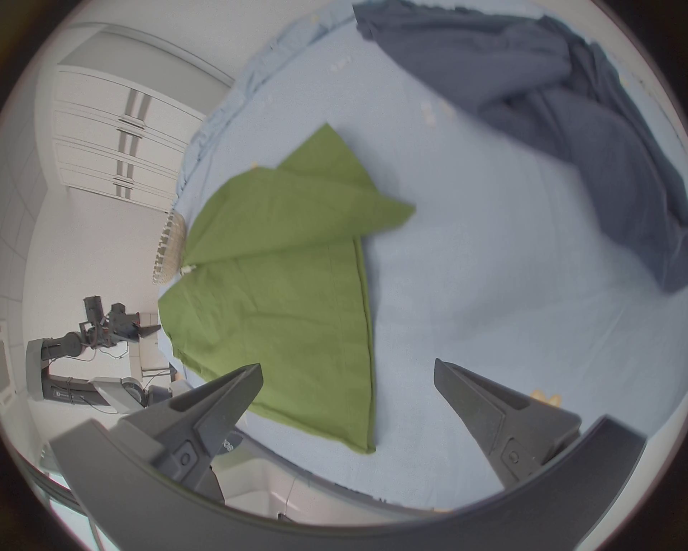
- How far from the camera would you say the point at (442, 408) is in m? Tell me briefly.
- The camera is separated from the point at (442, 408) by 0.098m.
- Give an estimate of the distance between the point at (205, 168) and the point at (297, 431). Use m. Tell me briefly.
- distance from the point at (205, 168) to the point at (297, 431) is roughly 0.817m
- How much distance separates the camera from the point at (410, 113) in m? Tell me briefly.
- The camera is separated from the point at (410, 113) by 0.132m.
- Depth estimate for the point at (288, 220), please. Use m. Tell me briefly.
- The distance between the lens and the point at (288, 220) is 0.159m.
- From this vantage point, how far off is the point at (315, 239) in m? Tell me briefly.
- In camera coordinates, the point at (315, 239) has a depth of 0.151m.
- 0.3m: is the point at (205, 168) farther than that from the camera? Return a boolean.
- true
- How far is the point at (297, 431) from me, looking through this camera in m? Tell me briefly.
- The range from the camera to the point at (297, 431) is 0.159m.
